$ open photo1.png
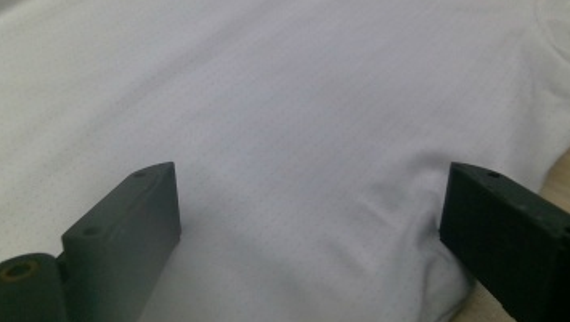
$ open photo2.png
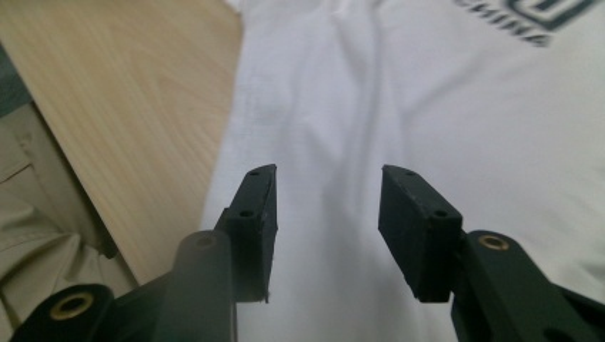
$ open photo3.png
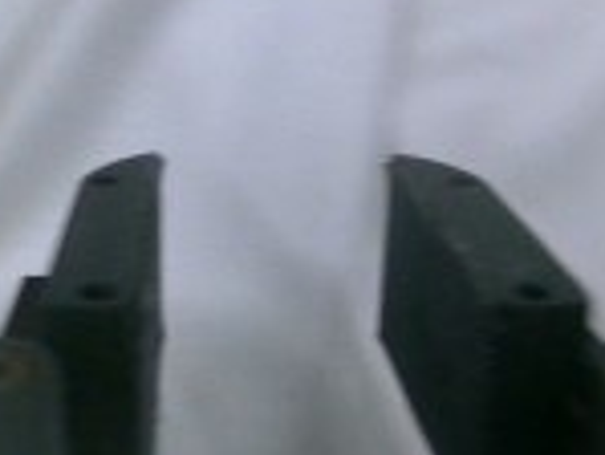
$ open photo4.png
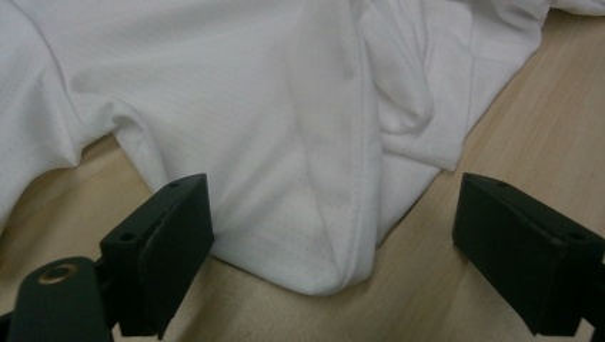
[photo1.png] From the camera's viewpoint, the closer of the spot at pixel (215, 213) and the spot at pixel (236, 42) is the spot at pixel (215, 213).
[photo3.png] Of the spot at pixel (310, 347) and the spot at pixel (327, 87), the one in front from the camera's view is the spot at pixel (310, 347).
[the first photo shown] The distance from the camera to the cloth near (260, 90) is 13.3cm.
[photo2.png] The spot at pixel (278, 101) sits 19.8cm from the camera.
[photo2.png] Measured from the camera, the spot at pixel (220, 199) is 16.3cm away.
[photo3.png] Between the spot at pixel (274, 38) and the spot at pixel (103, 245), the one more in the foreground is the spot at pixel (103, 245).
